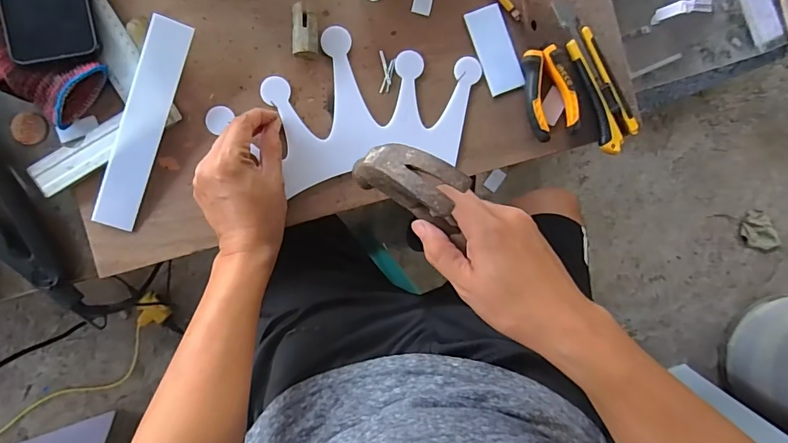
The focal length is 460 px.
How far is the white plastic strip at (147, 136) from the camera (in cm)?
44.8
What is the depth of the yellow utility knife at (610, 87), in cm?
48.7
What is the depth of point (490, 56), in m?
0.488
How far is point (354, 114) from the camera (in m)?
0.472
